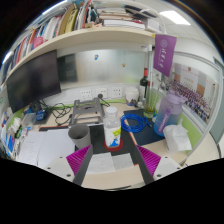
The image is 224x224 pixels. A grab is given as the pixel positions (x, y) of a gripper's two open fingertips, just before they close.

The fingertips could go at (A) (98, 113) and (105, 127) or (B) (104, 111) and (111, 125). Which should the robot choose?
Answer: B

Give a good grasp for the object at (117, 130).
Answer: [[101, 118], [121, 118]]

